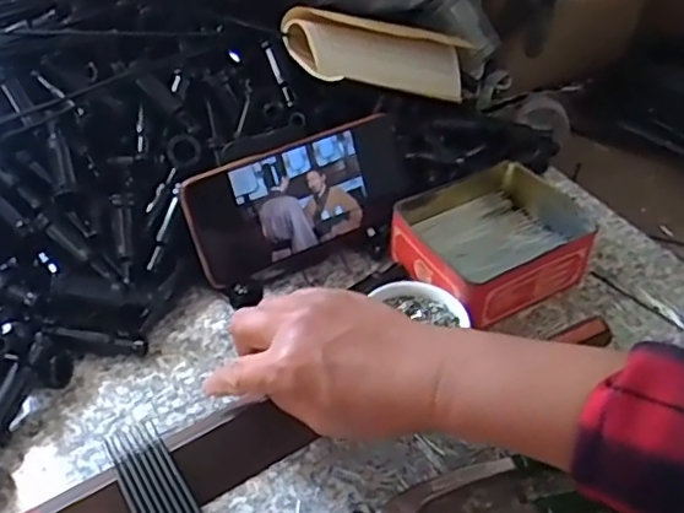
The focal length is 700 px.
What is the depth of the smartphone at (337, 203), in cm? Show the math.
Edge pixels: (191, 239), (406, 168)
Physical size across the line of sight ≈ 16.0 cm
Size in pixels = √((406 - 191)² + (239 - 168)²) = 226 px
Distance = focal length · physical size / size in pixels = 700 · 16.0 / 226 = 49.6 cm
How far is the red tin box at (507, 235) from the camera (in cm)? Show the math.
Edge pixels: (410, 277), (572, 198)
Physical size across the line of sight ≈ 13.3 cm
Size in pixels = √((572 - 410)² + (277 - 198)²) = 180 px
Distance = focal length · physical size / size in pixels = 700 · 13.3 / 180 = 51.7 cm
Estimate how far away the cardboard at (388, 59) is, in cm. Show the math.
Edge pixels: (282, 37), (460, 72)
Physical size across the line of sight ≈ 16.3 cm
Size in pixels = √((460 - 282)² + (72 - 37)²) = 181 px
Distance = focal length · physical size / size in pixels = 700 · 16.3 / 181 = 63.0 cm
